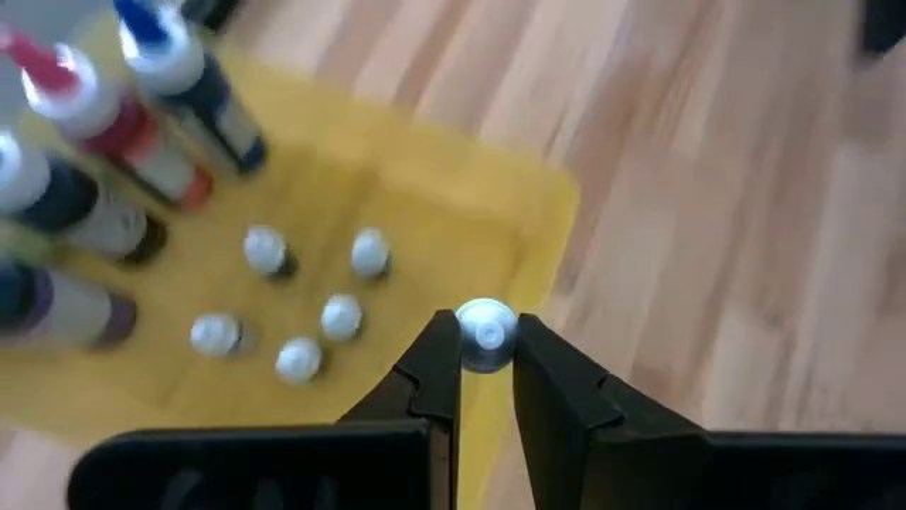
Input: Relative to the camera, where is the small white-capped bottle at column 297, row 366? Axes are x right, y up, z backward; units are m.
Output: [-0.074, -0.050, -0.212]
